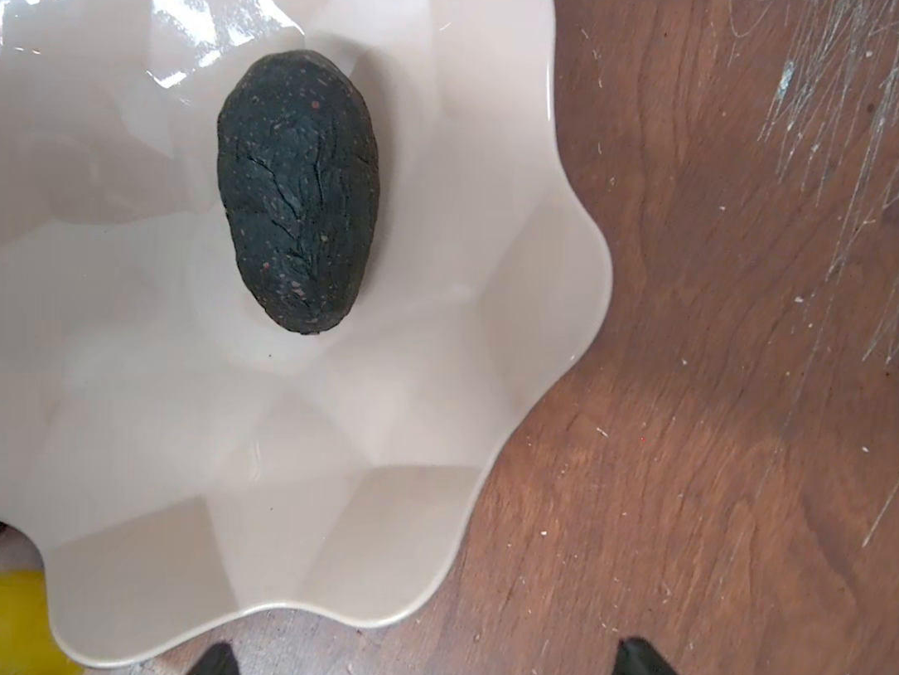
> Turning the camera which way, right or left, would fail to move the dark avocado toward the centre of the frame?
Right
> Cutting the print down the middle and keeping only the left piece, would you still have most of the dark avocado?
Yes
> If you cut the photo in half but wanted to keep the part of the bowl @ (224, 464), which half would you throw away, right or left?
Right
